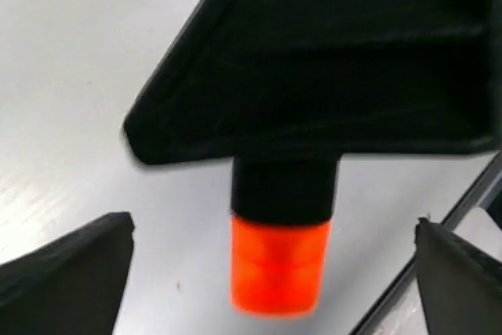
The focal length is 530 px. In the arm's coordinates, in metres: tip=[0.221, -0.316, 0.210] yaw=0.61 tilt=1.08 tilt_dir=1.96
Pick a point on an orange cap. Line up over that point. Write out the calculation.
Orange cap: pixel (282, 262)
Where the gripper would land: (269, 230)
Offset right in the image ≈ 0.000 m
Offset up in the image ≈ -0.009 m
Image right, in the arm's axes = (cos(yaw), sin(yaw)) = (cos(0.61), sin(0.61)) = (0.820, 0.573)
Image up, in the arm's axes = (-sin(yaw), cos(yaw)) = (-0.573, 0.820)
Move = offset right × image right + offset up × image up = 0.000 × (0.820, 0.573) + (-0.009) × (-0.573, 0.820) = (0.005, -0.007) m
Target = tip + move = (0.221, -0.316) + (0.005, -0.007) = (0.226, -0.323) m
Distance to move = √(0.005² + (-0.007)²) = 0.009 m
Lined up already (within 0.02 m)? 0.009 < 0.02, so yes
